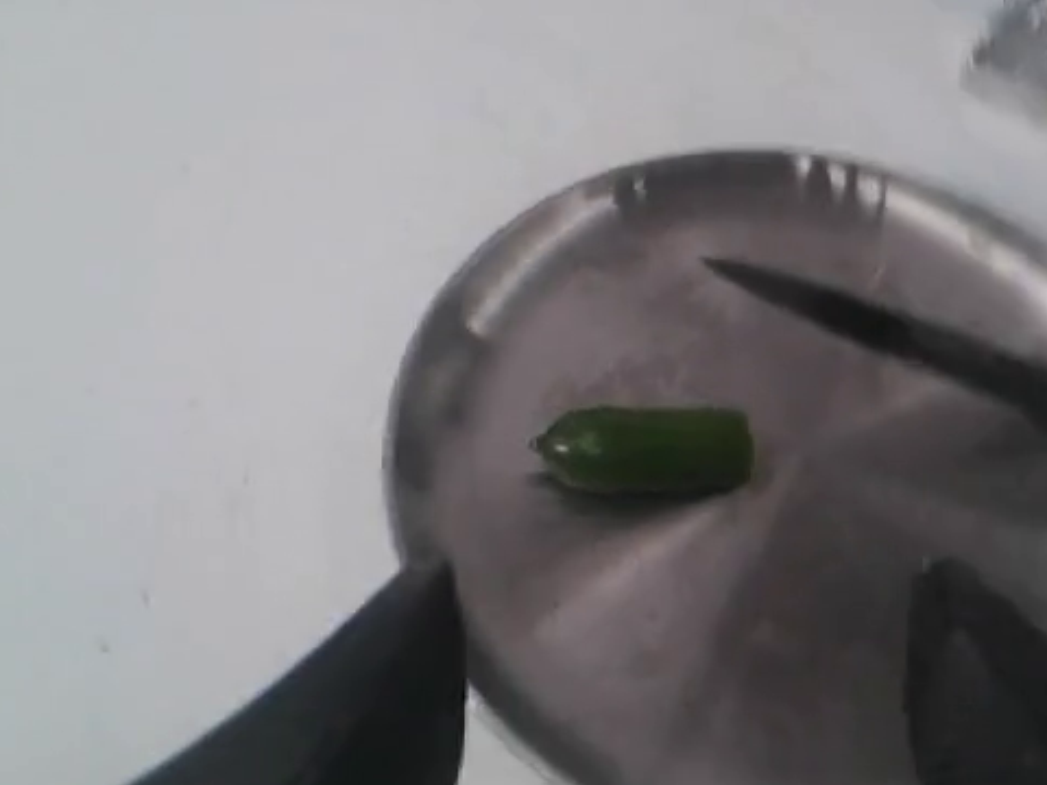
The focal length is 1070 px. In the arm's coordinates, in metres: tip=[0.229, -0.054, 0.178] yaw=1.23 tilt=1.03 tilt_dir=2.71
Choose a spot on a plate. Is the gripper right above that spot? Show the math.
Plate: at (638, 729)
Spot straight below the gripper: below the image
Offset right in the image ≈ 0.012 m
Offset up in the image ≈ 0.046 m
Image right, in the arm's axes = (cos(yaw), sin(yaw)) = (cos(1.23), sin(1.23)) = (0.334, 0.942)
Image up, in the arm's axes = (-sin(yaw), cos(yaw)) = (-0.942, 0.334)
Move = offset right * image right + offset up * image up = 0.012 * (0.334, 0.942) + 0.046 * (-0.942, 0.334) = (-0.039, 0.027) m
Target = tip + move = (0.229, -0.054) + (-0.039, 0.027) = (0.190, -0.027) m
Length of the move = sqrt((-0.039)^2 + 0.027^2) = 0.047 m
Lined up (within 0.02 m)? 0.047 >= 0.02, so no
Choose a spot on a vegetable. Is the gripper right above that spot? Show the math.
Vegetable: at (646, 452)
Spot straight below the gripper: below the image
Offset right in the image ≈ 0.011 m
Offset up in the image ≈ 0.116 m
Image right, in the arm's axes = (cos(yaw), sin(yaw)) = (cos(1.23), sin(1.23)) = (0.334, 0.942)
Image up, in the arm's axes = (-sin(yaw), cos(yaw)) = (-0.942, 0.334)
Move = offset right * image right + offset up * image up = 0.011 * (0.334, 0.942) + 0.116 * (-0.942, 0.334) = (-0.106, 0.049) m
Target = tip + move = (0.229, -0.054) + (-0.106, 0.049) = (0.123, -0.005) m
Length of the move = sqrt((-0.106)^2 + 0.049^2) = 0.117 m
Lined up (within 0.02 m)? 0.117 >= 0.02, so no
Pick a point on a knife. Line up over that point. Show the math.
Knife: at (963, 367)
Spot straight below the gripper: below the image
Offset right in the image ≈ 0.117 m
Offset up in the image ≈ 0.167 m
Image right, in the arm's axes = (cos(yaw), sin(yaw)) = (cos(1.23), sin(1.23)) = (0.334, 0.942)
Image up, in the arm's axes = (-sin(yaw), cos(yaw)) = (-0.942, 0.334)
Move = offset right * image right + offset up * image up = 0.117 * (0.334, 0.942) + 0.167 * (-0.942, 0.334) = (-0.118, 0.166) m
Target = tip + move = (0.229, -0.054) + (-0.118, 0.166) = (0.111, 0.112) m
Length of the move = sqrt((-0.118)^2 + 0.166^2) = 0.204 m
Lined up to begin with (within 0.02 m)? 0.204 >= 0.02, so no
